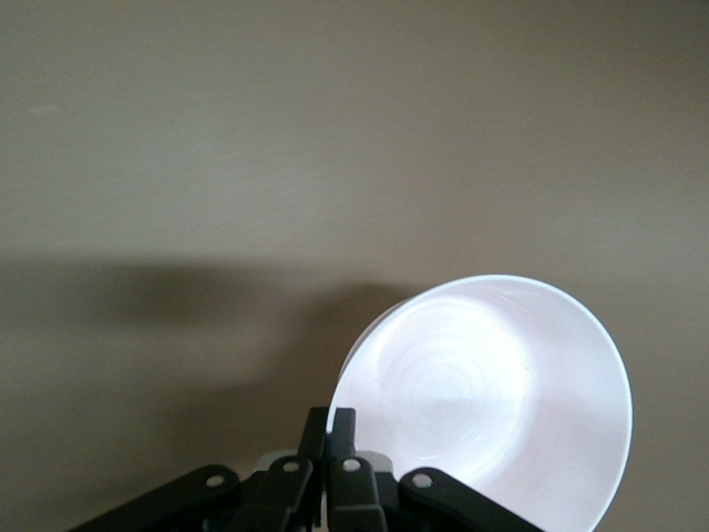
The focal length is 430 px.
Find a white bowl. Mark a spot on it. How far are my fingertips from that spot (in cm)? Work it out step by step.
Where the fingertips would meet: at (331, 433), depth: about 16.4 cm
White bowl: at (489, 381), depth: about 19.8 cm
Forward = object depth - fingertip depth = 19.8 - 16.4 = 3.4 cm
Right of the fingertips: about 7.1 cm
Down from the fingertips: about -1.1 cm
Distance = sqrt(forward^2 + right^2 + down^2) = sqrt(3.4^2 + 7.1^2 + (-1.1)^2) = 7.9 cm
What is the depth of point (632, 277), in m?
0.290
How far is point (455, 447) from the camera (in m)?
0.198
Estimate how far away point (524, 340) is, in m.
0.191
